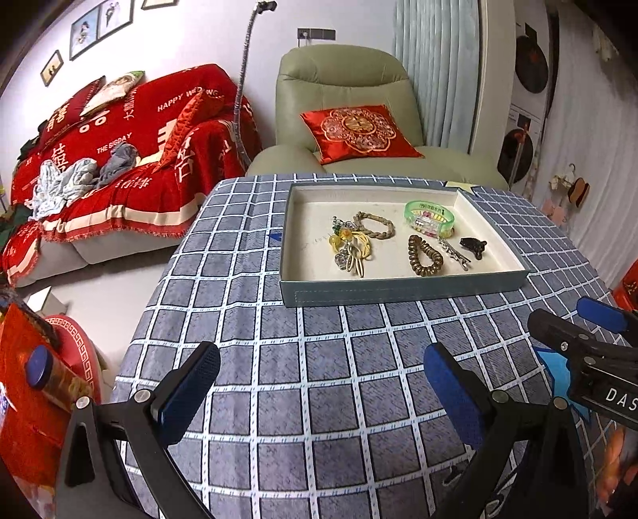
**Which one is closer up, the point at (347, 386) or the point at (374, 255)?**
point at (347, 386)

**Which one is closer up, the point at (437, 111) or the point at (330, 259)?**
point at (330, 259)

**Which one is closer up, the point at (325, 114) or the point at (399, 429)?**
point at (399, 429)

**Please give distance of the point at (399, 429) from the point at (436, 286). Measure in cm. Digits only.**
13.6

**Looking at this photo, what's the depth of the point at (436, 286) (cm)? Digits only.**
22.0

**Straight-line distance, the point at (437, 111) to the point at (330, 259) (cm)? Digits only.**
128.9

**Estimate how far the point at (347, 386) lies from the point at (374, 255) in the physical scene. Measure in cm. Digits only.**
15.6

